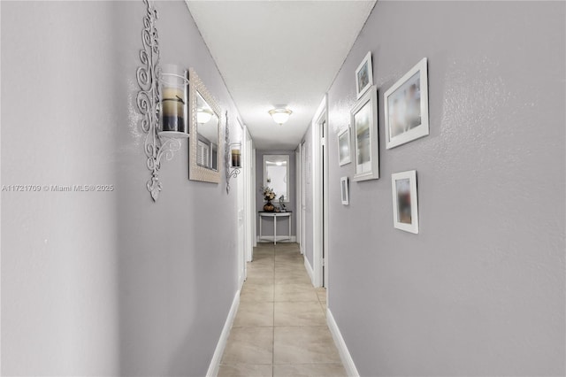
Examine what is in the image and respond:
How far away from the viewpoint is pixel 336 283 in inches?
107

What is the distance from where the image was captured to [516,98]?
2.26 ft

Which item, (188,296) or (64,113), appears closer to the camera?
(64,113)

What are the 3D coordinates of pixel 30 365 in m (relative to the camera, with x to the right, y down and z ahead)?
(-0.49, 0.35, 0.61)

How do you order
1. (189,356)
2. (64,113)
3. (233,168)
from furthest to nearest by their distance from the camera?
(233,168), (189,356), (64,113)

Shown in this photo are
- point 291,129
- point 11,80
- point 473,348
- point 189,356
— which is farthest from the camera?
point 291,129

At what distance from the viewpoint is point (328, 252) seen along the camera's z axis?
3156mm

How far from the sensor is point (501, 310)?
0.75m

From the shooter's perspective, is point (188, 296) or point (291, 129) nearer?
point (188, 296)

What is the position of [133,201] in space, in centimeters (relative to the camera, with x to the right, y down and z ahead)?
(-49, 4, 102)

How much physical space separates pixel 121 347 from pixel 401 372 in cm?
111

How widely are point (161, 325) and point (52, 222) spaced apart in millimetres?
781

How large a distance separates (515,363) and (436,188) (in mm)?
507

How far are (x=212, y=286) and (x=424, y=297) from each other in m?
1.53

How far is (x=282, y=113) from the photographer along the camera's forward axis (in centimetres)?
369

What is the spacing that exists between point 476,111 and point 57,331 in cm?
113

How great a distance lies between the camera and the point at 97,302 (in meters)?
0.83

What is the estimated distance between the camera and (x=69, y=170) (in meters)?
0.72

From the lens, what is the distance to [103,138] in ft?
2.80

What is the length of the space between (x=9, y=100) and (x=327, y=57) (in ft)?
6.86

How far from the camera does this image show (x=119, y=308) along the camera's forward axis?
938 mm

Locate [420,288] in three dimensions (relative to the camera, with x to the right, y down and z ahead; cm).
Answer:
(51, 37, 116)

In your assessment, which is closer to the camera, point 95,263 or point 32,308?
point 32,308
